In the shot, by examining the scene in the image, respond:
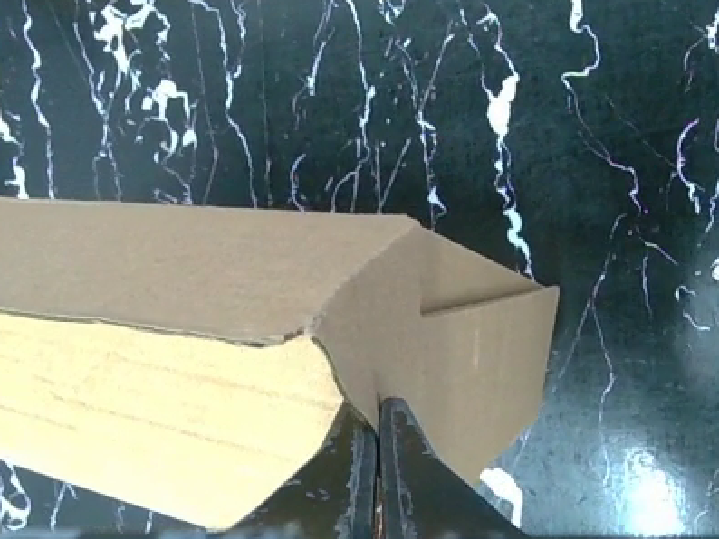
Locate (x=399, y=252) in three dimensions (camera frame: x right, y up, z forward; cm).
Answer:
(0.8, 0.3, 14.7)

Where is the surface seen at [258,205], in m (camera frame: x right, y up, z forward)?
(-0.055, 0.034, 0.390)

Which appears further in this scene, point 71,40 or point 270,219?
point 71,40

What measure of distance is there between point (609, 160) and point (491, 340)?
14.6 cm

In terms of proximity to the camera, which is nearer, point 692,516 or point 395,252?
point 395,252

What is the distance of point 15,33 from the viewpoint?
1.467ft

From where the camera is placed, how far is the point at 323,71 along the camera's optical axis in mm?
373

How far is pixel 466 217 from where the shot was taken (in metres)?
0.348

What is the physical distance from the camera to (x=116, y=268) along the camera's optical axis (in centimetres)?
15.3

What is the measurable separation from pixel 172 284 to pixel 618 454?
25.7cm

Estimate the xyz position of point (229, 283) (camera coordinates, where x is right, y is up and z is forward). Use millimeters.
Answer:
(-25, -3, 137)

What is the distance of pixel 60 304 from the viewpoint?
0.141 meters

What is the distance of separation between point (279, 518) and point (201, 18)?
0.365m

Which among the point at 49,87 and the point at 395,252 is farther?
the point at 49,87

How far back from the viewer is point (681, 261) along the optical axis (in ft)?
1.023

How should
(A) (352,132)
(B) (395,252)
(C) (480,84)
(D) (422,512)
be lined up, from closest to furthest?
(D) (422,512) < (B) (395,252) < (C) (480,84) < (A) (352,132)

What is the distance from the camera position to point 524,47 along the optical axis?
13.17 inches

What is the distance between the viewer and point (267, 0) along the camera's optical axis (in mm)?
383

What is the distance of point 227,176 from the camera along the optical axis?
0.396m

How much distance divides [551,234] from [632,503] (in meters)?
0.133

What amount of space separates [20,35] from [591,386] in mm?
390

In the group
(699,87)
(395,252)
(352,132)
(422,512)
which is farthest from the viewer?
(352,132)

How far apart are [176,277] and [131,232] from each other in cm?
3.5
